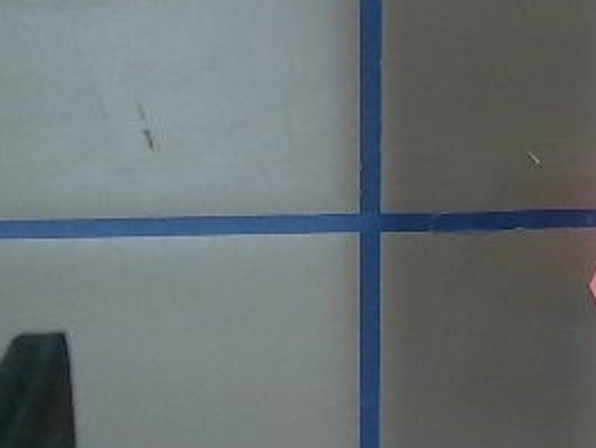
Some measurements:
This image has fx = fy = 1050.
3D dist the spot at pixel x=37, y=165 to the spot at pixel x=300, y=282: 5.3 inches.
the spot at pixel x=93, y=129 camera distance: 18.9 inches.
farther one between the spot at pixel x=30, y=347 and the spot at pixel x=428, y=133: The spot at pixel x=428, y=133.
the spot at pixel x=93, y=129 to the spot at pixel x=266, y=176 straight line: 3.2 inches.
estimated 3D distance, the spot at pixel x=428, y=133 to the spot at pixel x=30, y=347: 13.9 inches.
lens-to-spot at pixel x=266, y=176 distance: 19.2 inches.
